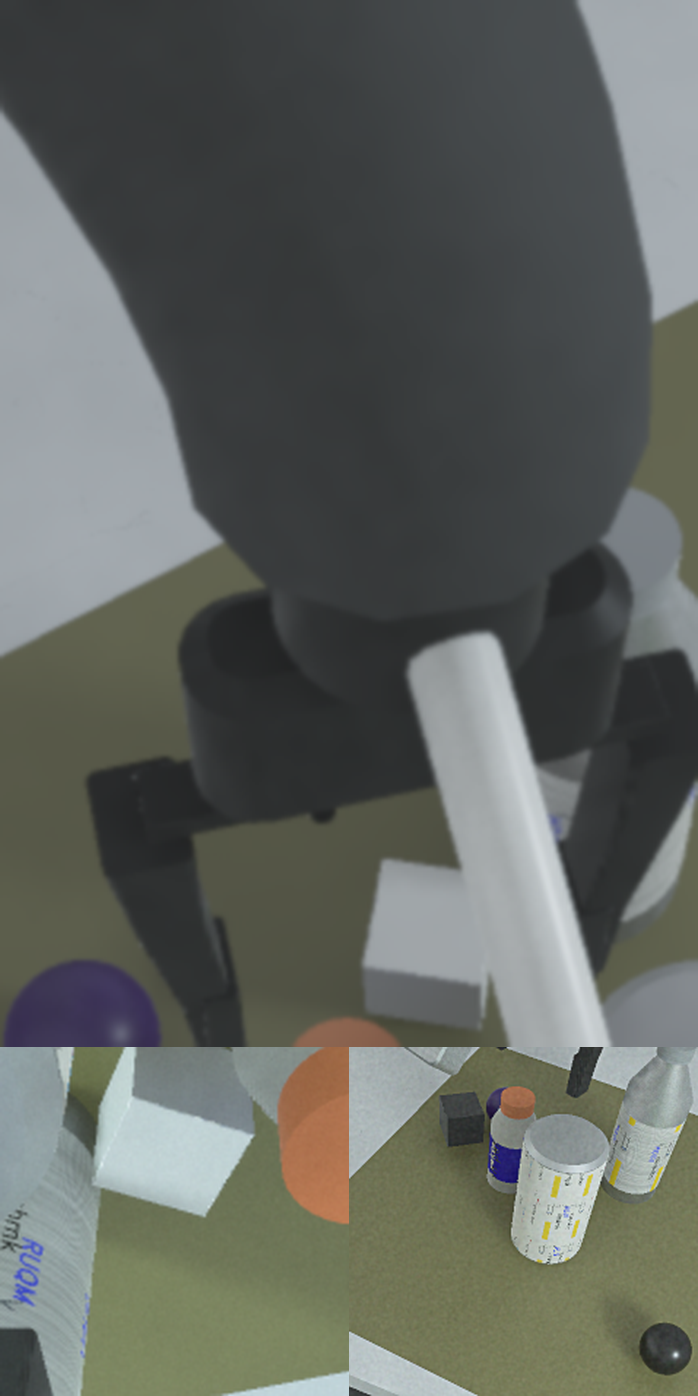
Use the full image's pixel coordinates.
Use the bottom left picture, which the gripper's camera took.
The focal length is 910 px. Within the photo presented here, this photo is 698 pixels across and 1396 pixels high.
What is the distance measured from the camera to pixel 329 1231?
1.003 feet

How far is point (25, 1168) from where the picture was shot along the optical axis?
4.65 inches

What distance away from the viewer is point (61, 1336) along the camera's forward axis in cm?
21.5

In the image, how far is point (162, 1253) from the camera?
31.6cm

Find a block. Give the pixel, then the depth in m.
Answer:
(171, 1119), 0.228 m

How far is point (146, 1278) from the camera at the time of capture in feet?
1.07
